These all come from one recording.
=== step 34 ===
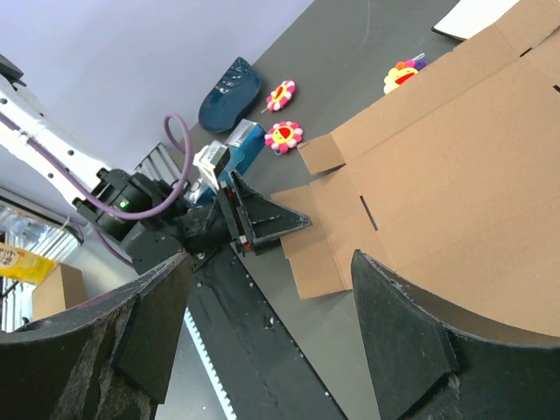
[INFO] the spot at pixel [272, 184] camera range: 59.0 centimeters.
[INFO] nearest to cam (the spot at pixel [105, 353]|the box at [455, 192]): The spot at pixel [105, 353].
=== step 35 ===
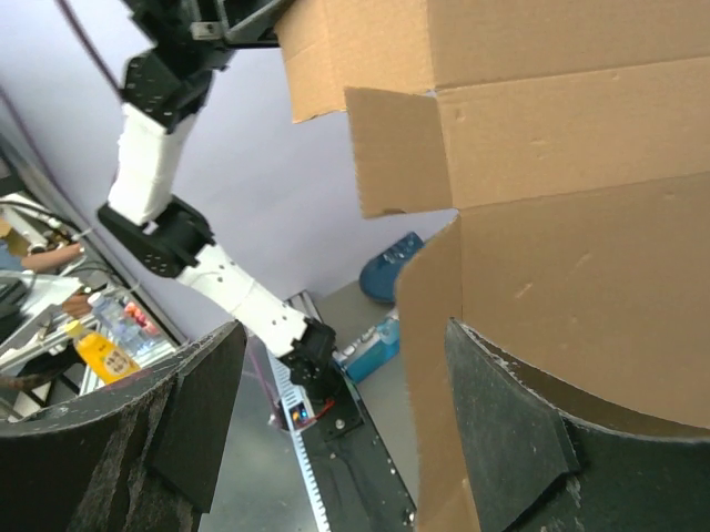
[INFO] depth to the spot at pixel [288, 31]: 26.9 centimeters.
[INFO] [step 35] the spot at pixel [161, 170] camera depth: 49.1 centimeters.
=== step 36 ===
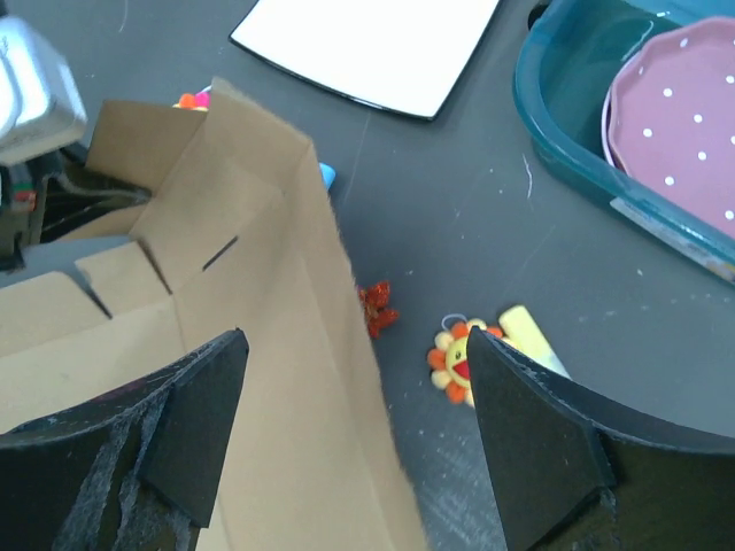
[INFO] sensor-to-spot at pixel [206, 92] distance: 41.7 centimeters.
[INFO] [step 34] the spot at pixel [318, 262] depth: 45.4 centimeters.
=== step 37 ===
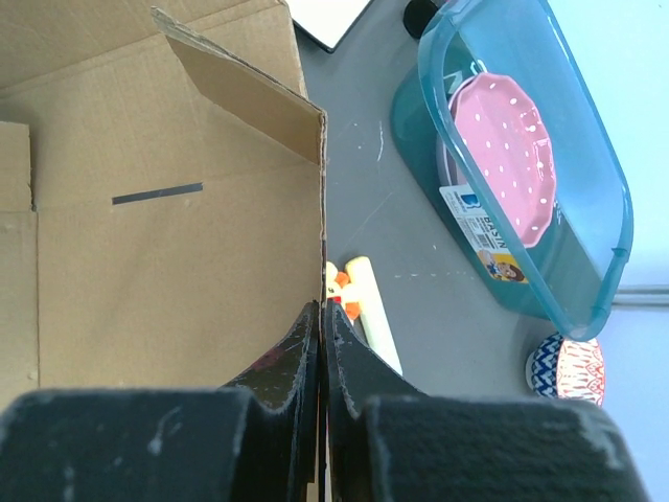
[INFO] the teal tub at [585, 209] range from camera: 54.6 centimeters.
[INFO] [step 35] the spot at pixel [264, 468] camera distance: 69.4 centimeters.
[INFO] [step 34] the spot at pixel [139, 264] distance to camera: 36.1 centimeters.
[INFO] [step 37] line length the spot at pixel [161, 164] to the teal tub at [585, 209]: 55.0 centimeters.
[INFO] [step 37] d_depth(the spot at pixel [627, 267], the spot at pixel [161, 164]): 44.6 centimeters.
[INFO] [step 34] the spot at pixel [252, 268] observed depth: 52.9 centimeters.
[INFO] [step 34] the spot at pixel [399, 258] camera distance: 41.6 centimeters.
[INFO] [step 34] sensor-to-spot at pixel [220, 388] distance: 45.8 centimeters.
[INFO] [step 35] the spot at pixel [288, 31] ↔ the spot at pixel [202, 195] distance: 62.2 centimeters.
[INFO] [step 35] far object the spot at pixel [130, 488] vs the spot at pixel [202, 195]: The spot at pixel [202, 195].
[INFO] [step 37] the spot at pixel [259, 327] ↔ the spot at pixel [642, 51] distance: 49.6 centimeters.
